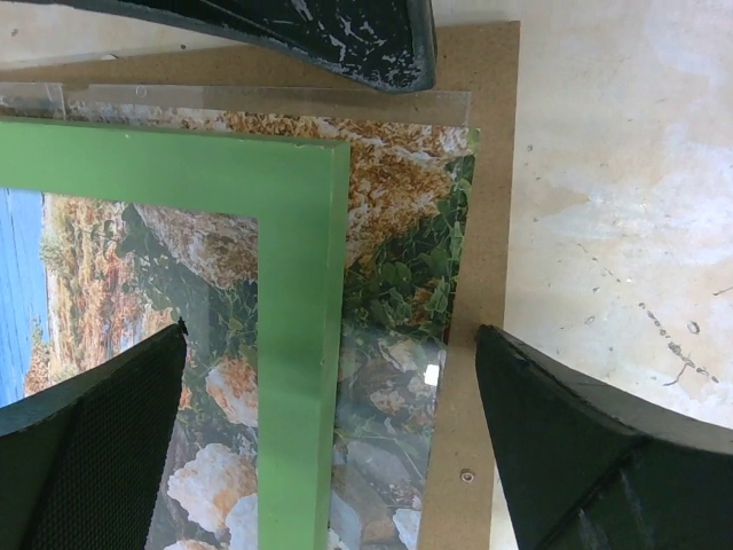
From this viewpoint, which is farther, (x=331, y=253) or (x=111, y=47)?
(x=111, y=47)

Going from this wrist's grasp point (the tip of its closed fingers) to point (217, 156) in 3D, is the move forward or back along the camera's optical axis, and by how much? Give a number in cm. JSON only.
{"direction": "back", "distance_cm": 1.9}

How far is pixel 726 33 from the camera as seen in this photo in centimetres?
12.5

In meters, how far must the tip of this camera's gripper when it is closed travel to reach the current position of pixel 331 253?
0.028

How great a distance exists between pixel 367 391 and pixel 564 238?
0.261ft

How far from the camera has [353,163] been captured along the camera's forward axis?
148mm

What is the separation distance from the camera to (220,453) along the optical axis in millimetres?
194

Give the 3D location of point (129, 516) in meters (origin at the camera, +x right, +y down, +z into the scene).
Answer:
(-0.051, 0.052, 0.103)

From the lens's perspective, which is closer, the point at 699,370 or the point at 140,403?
the point at 140,403

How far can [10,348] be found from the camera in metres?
0.199

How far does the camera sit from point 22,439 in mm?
67

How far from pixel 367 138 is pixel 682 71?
0.267 feet

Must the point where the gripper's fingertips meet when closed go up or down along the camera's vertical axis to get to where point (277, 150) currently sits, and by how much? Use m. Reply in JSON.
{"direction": "up", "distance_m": 0.051}

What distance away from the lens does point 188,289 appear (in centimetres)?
17.3

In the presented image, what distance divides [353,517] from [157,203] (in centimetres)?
13.6

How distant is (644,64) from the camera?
0.425 ft

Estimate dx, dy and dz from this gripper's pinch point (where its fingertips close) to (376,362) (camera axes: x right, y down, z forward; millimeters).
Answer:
(14, 10, 18)

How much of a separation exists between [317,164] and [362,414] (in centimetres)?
9.2

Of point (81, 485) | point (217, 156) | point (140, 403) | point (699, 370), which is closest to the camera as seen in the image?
point (81, 485)

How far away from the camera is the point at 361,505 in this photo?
0.612 feet

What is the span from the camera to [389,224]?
0.496 ft

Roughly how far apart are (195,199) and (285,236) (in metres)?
0.028

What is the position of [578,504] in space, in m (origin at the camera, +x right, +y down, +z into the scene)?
(0.037, 0.041, 0.090)

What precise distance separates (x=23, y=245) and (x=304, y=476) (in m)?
0.138

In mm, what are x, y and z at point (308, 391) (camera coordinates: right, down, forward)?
(-17, 34, 146)

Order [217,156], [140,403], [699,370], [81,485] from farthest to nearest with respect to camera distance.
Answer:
[699,370], [217,156], [140,403], [81,485]

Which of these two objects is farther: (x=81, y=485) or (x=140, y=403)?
(x=140, y=403)
